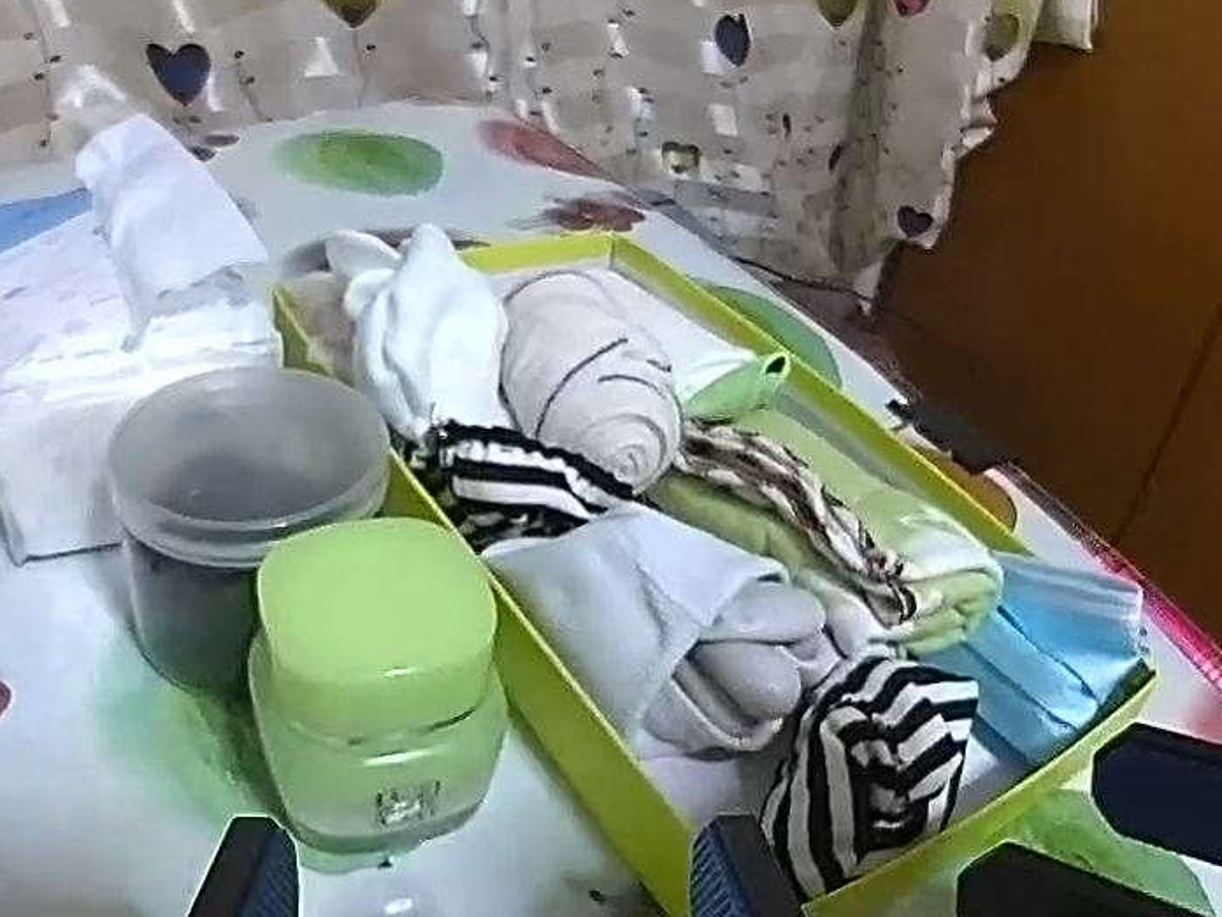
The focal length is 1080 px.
Input: Suppose I mirror this picture across its horizontal axis. Would the green jar then appear on the right or left?
Output: left
Input: If the green jar were shoved sideways into the black-and-white striped sock located at <869, 761>, which side of the green jar would take the hit, left or right, as the camera sees it?
Output: right
Input: Which way, left or right, should the view swing so the shot moves off the black-and-white striped sock located at <869, 761> and onto the cream roll?
Output: left
Input: When adding a border on one side to centre the tissue pack, which side gets the border, right or left?
Output: left
Input: Counting pixel columns from the left edge, does the tissue pack come after the middle column?
Output: no
Input: Which side edge of the image is the lime-green tray located at <931, 866> not close to, right or left?
Output: left
